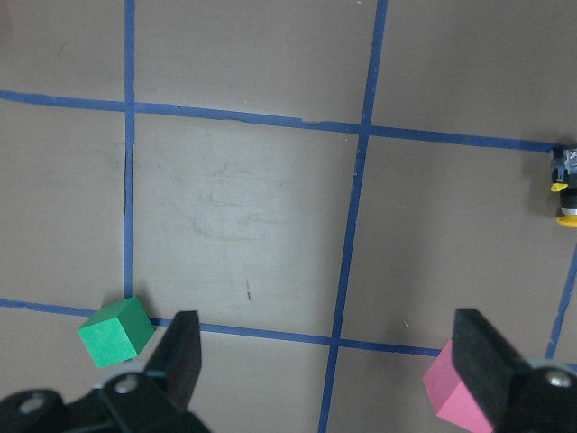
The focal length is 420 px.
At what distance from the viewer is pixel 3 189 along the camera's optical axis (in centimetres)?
45.2

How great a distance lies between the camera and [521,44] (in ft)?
1.290

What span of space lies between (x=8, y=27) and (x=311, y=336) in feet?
1.456

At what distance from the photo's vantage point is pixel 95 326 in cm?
43.1

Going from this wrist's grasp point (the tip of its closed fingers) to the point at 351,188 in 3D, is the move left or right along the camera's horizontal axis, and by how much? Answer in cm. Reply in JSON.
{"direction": "right", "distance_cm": 4.5}

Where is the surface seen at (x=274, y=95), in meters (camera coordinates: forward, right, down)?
(0.415, -0.021, -0.118)

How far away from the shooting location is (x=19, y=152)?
44.0 cm

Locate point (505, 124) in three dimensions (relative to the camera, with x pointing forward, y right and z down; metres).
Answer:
(0.412, 0.205, -0.088)

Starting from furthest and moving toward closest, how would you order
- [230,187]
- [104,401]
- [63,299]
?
[63,299] → [230,187] → [104,401]

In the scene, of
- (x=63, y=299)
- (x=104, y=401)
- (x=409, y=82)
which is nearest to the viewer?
(x=104, y=401)

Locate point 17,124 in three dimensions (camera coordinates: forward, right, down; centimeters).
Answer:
(43.3, -28.7, -9.4)

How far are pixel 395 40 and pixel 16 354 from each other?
0.551 meters

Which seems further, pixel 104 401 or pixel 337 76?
pixel 337 76

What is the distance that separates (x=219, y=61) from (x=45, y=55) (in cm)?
17.4

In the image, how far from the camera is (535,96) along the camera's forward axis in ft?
1.326

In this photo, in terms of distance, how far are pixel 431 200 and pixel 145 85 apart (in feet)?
1.018

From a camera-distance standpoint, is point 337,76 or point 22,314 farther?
point 22,314

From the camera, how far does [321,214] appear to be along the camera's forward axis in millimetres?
442

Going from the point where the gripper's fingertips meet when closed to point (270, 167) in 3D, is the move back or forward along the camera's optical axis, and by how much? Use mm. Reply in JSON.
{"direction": "forward", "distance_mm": 273}

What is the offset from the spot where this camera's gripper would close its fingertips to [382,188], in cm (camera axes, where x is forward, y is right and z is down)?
(27.3, 7.7, -6.6)

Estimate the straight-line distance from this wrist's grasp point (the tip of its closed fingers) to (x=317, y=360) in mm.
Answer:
350

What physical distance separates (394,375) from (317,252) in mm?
173

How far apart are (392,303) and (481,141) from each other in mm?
193

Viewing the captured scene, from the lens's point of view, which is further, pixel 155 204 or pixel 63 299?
pixel 63 299

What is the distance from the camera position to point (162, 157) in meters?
0.435

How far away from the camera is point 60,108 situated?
1.402 ft

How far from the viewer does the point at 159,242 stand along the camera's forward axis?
45.8 centimetres
